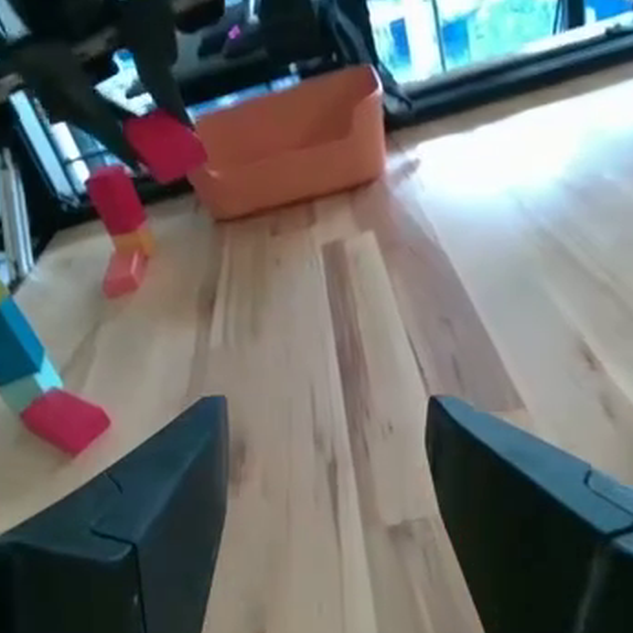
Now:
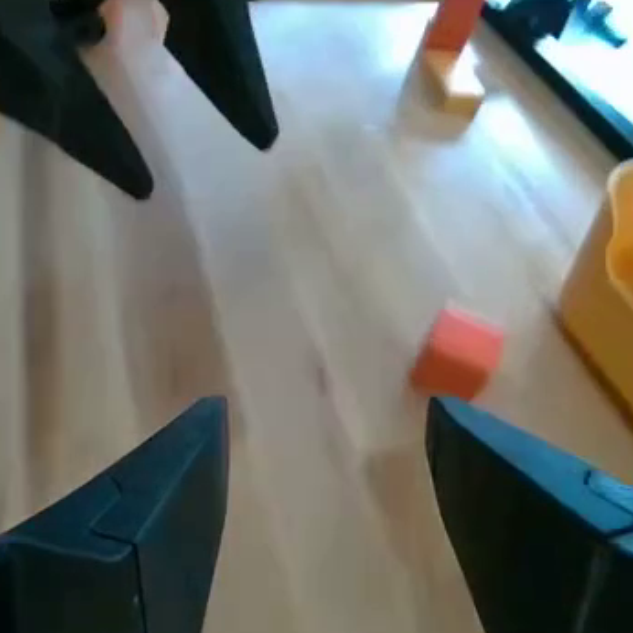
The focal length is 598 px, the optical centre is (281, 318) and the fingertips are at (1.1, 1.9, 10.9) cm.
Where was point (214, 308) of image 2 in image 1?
[482, 324]
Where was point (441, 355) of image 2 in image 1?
out of view
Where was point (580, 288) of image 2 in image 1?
out of view
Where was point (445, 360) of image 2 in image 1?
out of view
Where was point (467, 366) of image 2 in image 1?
out of view
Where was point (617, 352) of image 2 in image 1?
out of view
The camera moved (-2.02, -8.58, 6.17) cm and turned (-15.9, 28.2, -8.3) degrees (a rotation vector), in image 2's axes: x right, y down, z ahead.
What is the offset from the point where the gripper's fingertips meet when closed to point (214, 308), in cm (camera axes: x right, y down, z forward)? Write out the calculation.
Same point in image 1: (482, 324)
Lens distortion: small
With the camera's turn undone = (482, 324) rotated by (15.9, -28.2, 8.3) degrees = (190, 162)
Shift in y = 162 − 308 = -146 px
Pixels from centre = 162 − 318 = -156 px
Depth = (focal length × move down − pixels from centre × move ahead) / shift = (598 × (-8.58) − (-156) × 6.17) / (-146) = (-5130.84 − (-962.52)) / (-146) = -4168.32 / (-146) = 28.6 cm
Right of the camera = (x − centre x) × depth / focal length = (214 − 281) × 28.6 / 598 = -3.2 cm
Down from the camera = (y − centre y) × depth / focal length = (308 − 318) × 28.6 / 598 = -0.5 cm
Offset = (right, down, depth) − fingertips = (-3.2, -0.5, 28.6) − (1.1, 1.9, 10.9) = (-4.3, -2.4, 17.7) cm
Between the fingers? no
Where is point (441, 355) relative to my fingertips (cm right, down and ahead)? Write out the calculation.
Same point in image 1: out of view, so can't triangulate
Depth by eye ≈ 26.1 cm
Right of the camera = (x − centre x) × depth / focal length = (441 − 281) × 26.1 / 598 = 7.0 cm
Down from the camera = (y − centre y) × depth / focal length = (355 − 318) × 26.1 / 598 = 1.6 cm
Offset = (right, down, depth) − fingertips = (7.0, 1.6, 26.1) − (1.1, 1.9, 10.9) = (5.9, -0.3, 15.2) cm
Between the fingers? no
